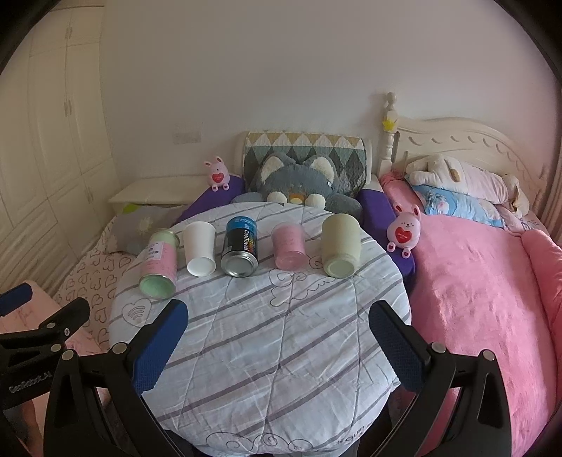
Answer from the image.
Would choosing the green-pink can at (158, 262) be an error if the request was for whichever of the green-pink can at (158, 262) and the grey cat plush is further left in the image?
no
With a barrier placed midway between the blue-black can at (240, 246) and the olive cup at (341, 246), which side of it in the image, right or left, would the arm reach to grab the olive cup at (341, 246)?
right
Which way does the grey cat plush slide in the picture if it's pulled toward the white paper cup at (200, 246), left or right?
left
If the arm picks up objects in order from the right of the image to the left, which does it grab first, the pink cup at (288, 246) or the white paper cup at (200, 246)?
the pink cup
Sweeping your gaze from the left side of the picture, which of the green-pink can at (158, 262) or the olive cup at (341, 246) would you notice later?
the olive cup
